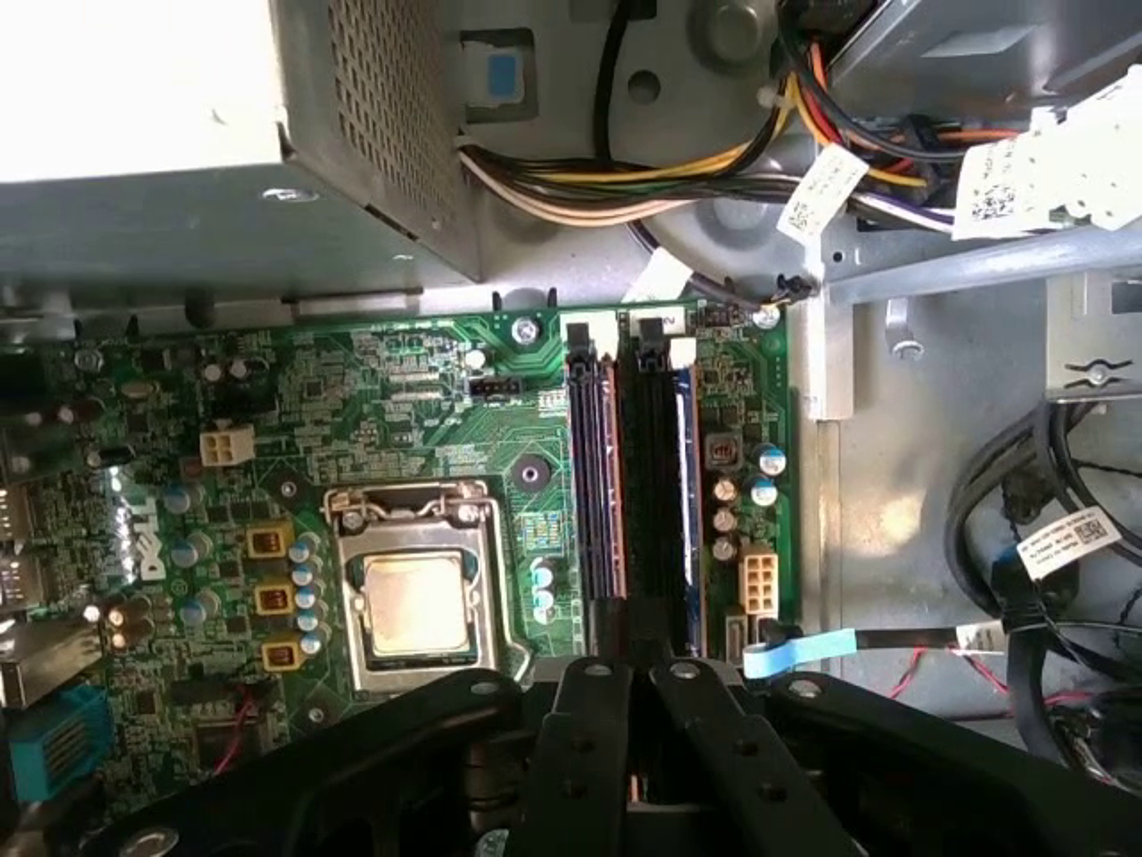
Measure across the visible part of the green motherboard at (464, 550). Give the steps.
True size: about 23.7 cm
Edges: (48, 582), (795, 526)
Apparent size = sqrt((795 - 48)^2 + (582 - 526)^2) = 749 px
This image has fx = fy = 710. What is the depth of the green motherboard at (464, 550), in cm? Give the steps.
Depth = focal length * true size / apparent size = 710 * 23.7 / 749 = 22.5 cm
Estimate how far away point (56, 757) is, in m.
0.206
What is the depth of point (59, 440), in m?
0.212
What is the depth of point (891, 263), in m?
0.214
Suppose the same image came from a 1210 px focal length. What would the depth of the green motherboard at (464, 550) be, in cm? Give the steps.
Depth = focal length * true size / apparent size = 1210 * 23.7 / 749 = 38.3 cm
